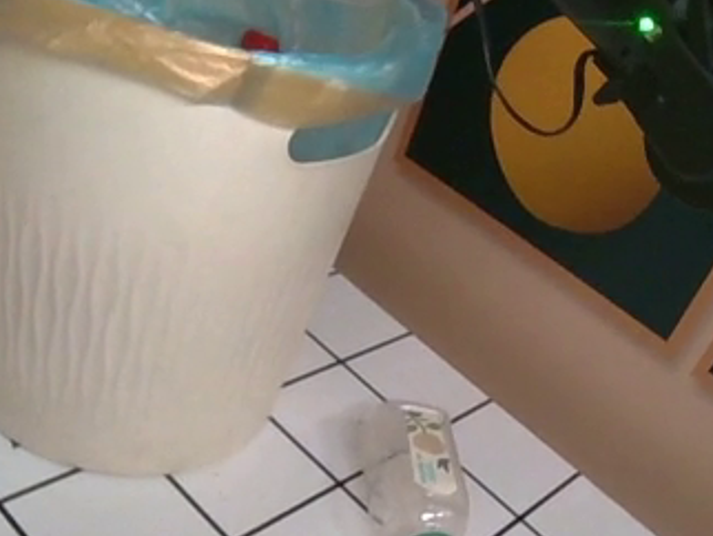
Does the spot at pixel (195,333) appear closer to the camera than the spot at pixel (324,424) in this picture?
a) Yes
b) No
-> a)
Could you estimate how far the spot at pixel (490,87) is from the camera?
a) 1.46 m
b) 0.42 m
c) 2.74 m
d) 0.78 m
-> d)
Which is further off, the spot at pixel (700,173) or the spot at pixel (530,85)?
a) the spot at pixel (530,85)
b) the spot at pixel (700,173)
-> a)
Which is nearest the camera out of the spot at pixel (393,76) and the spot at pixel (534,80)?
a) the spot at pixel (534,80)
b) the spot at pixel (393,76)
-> b)
